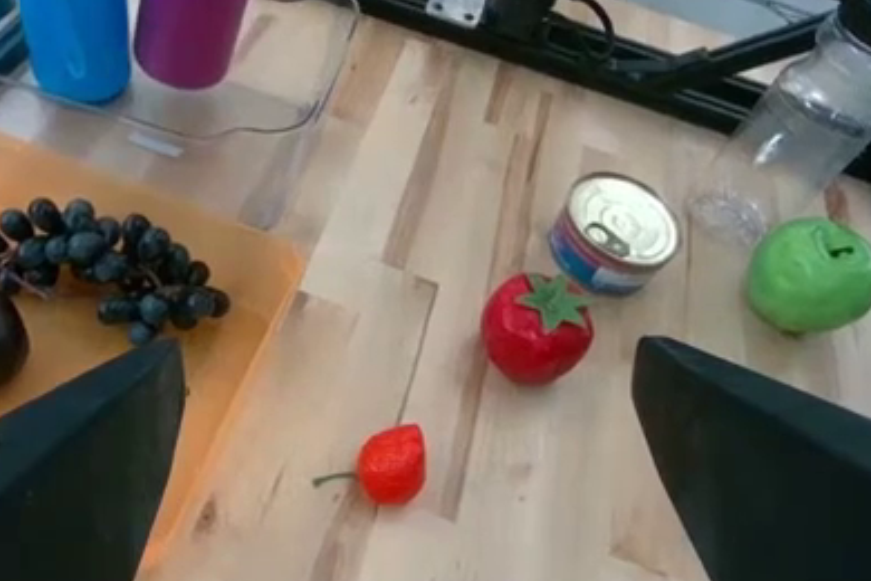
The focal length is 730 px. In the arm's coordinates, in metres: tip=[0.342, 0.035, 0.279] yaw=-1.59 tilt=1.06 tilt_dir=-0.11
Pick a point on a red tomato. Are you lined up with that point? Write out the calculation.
Red tomato: pixel (537, 327)
Spot straight below the gripper: below the image
Offset right in the image ≈ 0.141 m
Offset up in the image ≈ 0.175 m
Image right, in the arm's axes = (cos(yaw), sin(yaw)) = (cos(-1.59), sin(-1.59)) = (-0.019, -1.000)
Image up, in the arm's axes = (-sin(yaw), cos(yaw)) = (1.000, -0.019)
Move = offset right × image right + offset up × image up = 0.141 × (-0.019, -1.000) + 0.175 × (1.000, -0.019) = (0.172, -0.144) m
New position = tip + move = (0.342, 0.035) + (0.172, -0.144) = (0.514, -0.109) m
Length of the move = √(0.172² + (-0.144)²) = 0.224 m
Lined up (within 0.02 m)? 0.224 ≥ 0.02, so no
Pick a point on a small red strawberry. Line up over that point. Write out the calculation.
Small red strawberry: pixel (391, 463)
Spot straight below the gripper: below the image
Offset right in the image ≈ 0.057 m
Offset up in the image ≈ 0.096 m
Image right, in the arm's axes = (cos(yaw), sin(yaw)) = (cos(-1.59), sin(-1.59)) = (-0.019, -1.000)
Image up, in the arm's axes = (-sin(yaw), cos(yaw)) = (1.000, -0.019)
Move = offset right × image right + offset up × image up = 0.057 × (-0.019, -1.000) + 0.096 × (1.000, -0.019) = (0.095, -0.059) m
New position = tip + move = (0.342, 0.035) + (0.095, -0.059) = (0.437, -0.024) m
Length of the move = √(0.095² + (-0.059)²) = 0.112 m
Lined up before the move (within 0.02 m)? 0.112 ≥ 0.02, so no
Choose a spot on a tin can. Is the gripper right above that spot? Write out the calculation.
Tin can: pixel (615, 233)
Spot straight below the gripper: below the image
Offset right in the image ≈ 0.220 m
Offset up in the image ≈ 0.270 m
Image right, in the arm's axes = (cos(yaw), sin(yaw)) = (cos(-1.59), sin(-1.59)) = (-0.019, -1.000)
Image up, in the arm's axes = (-sin(yaw), cos(yaw)) = (1.000, -0.019)
Move = offset right × image right + offset up × image up = 0.220 × (-0.019, -1.000) + 0.270 × (1.000, -0.019) = (0.266, -0.225) m
New position = tip + move = (0.342, 0.035) + (0.266, -0.225) = (0.608, -0.190) m
Length of the move = √(0.266² + (-0.225)²) = 0.348 m
Lined up (within 0.02 m)? 0.348 ≥ 0.02, so no
